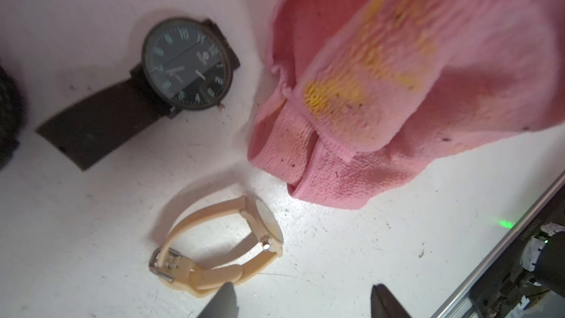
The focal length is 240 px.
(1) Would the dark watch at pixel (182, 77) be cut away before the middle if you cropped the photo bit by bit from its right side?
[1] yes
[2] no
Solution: 2
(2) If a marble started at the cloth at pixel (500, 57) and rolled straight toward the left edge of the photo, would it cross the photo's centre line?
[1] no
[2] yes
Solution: 2
